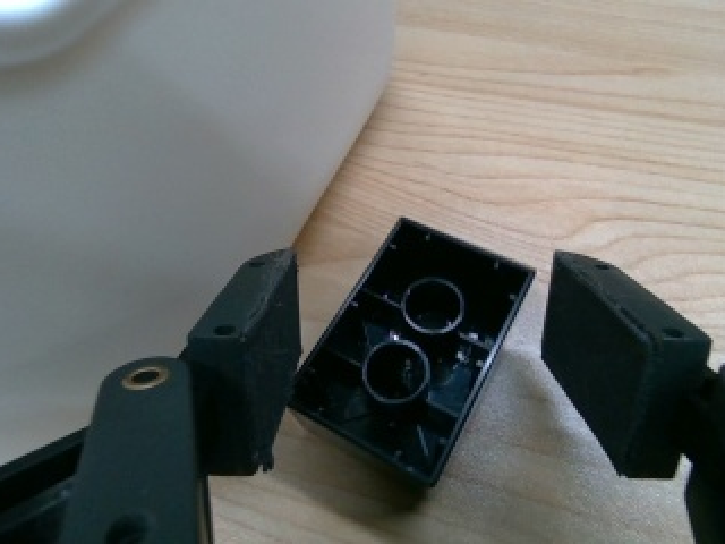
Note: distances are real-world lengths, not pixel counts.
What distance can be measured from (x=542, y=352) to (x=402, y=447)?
0.045m

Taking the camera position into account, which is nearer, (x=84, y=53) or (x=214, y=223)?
(x=84, y=53)

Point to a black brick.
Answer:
(413, 350)

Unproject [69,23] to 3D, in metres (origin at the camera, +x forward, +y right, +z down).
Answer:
(0.051, -0.030, -0.025)

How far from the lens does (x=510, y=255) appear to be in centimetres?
13.0

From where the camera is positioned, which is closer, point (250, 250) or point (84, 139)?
point (84, 139)

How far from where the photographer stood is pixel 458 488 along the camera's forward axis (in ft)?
0.335

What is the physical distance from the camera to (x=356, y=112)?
0.443ft

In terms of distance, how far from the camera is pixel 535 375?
0.370ft

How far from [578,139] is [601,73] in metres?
0.034

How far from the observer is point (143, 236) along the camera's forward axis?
0.073 meters

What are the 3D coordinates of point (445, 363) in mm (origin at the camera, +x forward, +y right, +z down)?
(93, 16, 17)

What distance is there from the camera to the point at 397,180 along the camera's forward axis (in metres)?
0.148

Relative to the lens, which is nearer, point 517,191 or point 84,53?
point 84,53

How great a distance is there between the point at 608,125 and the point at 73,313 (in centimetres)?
15.2

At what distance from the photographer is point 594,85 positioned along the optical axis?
0.161m

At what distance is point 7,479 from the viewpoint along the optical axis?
0.189 feet

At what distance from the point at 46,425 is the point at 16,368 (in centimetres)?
1.0
